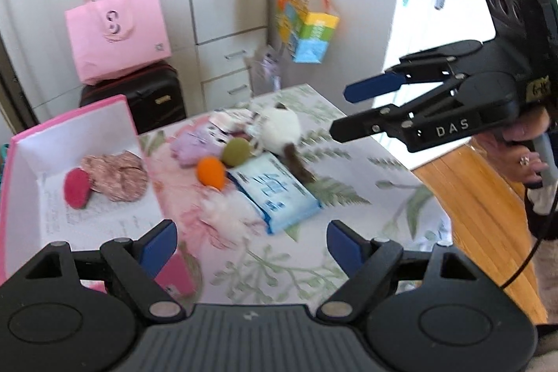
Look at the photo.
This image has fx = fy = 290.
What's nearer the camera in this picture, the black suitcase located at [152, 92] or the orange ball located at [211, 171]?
Pretty sure it's the orange ball.

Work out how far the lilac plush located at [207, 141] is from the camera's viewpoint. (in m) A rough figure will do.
Maybe 0.44 m.

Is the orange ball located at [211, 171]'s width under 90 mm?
yep

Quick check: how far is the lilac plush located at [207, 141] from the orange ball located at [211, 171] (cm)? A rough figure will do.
Roughly 6 cm in a straight line.

